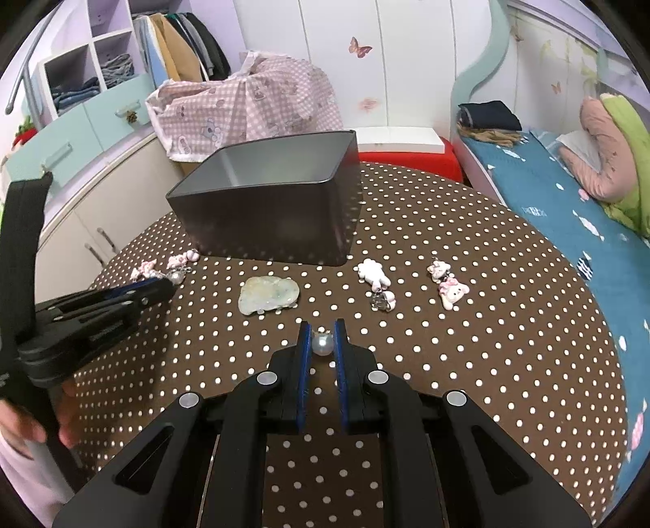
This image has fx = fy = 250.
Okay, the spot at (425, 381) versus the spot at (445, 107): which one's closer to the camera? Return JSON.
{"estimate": "spot at (425, 381)"}
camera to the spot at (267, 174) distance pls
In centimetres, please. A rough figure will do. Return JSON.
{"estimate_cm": 19}
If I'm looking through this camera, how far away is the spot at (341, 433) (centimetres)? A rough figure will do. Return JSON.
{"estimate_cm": 11}
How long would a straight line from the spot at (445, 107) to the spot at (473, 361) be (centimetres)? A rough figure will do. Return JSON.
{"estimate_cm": 152}
